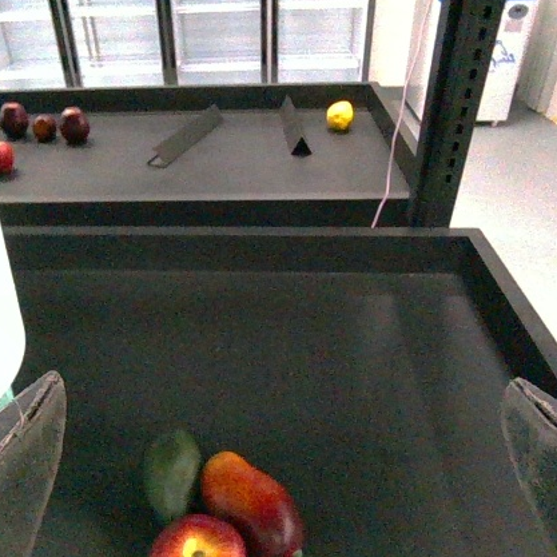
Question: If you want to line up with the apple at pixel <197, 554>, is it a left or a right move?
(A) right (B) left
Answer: (B)

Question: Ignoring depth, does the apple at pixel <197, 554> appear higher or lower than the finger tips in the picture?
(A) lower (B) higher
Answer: (A)

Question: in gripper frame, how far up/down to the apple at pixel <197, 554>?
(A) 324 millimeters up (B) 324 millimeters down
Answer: (B)

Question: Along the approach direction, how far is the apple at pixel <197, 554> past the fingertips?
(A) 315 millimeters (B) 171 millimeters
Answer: (B)

